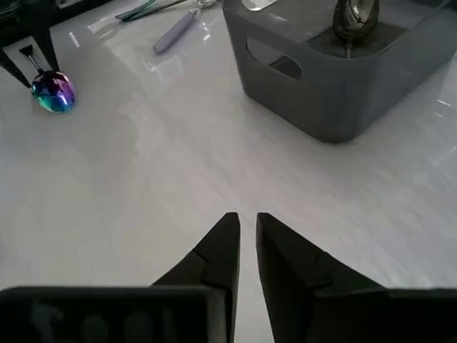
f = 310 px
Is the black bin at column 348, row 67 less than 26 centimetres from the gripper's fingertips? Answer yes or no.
Yes.
